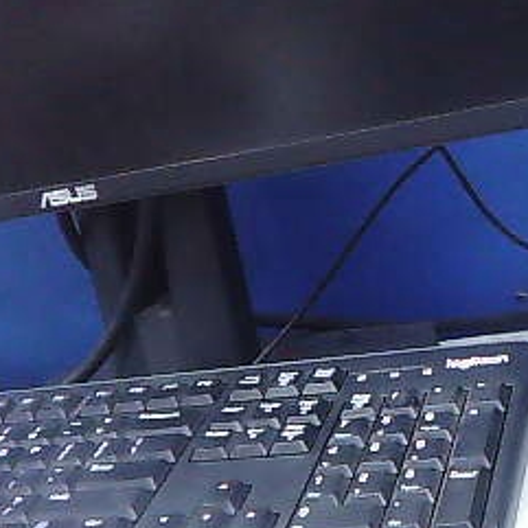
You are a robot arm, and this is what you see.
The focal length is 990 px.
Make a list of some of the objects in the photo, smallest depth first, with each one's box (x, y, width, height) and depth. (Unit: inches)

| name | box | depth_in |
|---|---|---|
| black power cable | [59, 202, 97, 181] | 19.9 |
| black power cable | [55, 210, 33, 57] | 20.9 |

